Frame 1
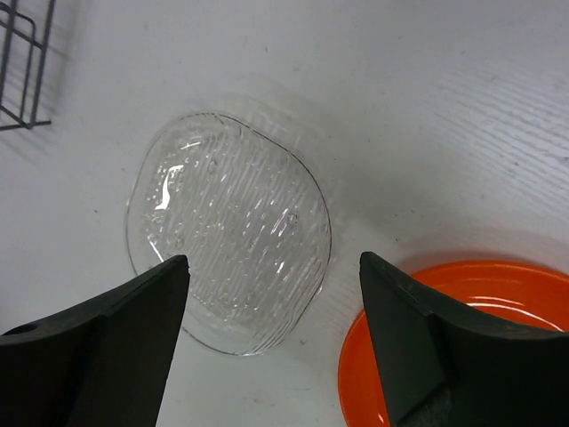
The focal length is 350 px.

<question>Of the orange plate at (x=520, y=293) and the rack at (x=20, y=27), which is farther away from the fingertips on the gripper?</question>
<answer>the rack</answer>
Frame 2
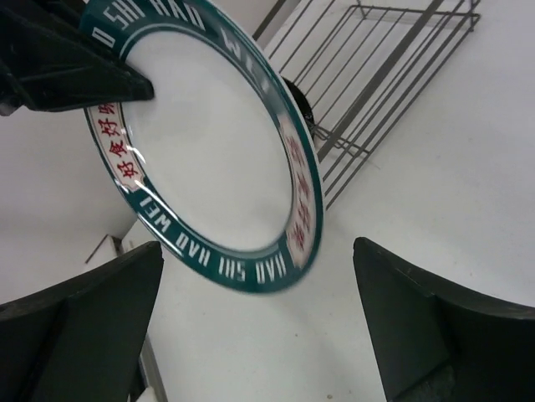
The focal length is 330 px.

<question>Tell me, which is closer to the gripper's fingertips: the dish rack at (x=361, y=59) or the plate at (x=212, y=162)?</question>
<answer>the plate</answer>
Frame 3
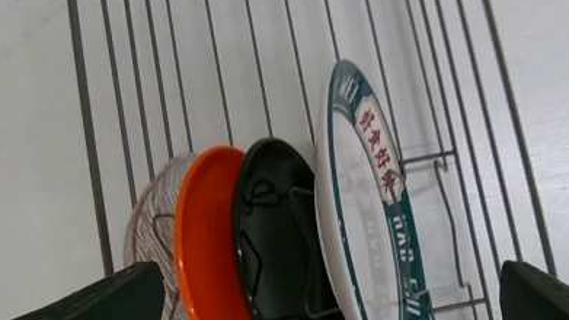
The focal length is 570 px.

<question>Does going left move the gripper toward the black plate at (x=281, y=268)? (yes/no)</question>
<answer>yes</answer>
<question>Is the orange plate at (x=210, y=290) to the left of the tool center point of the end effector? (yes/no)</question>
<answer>yes</answer>
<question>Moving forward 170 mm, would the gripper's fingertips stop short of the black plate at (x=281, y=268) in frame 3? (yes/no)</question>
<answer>no</answer>
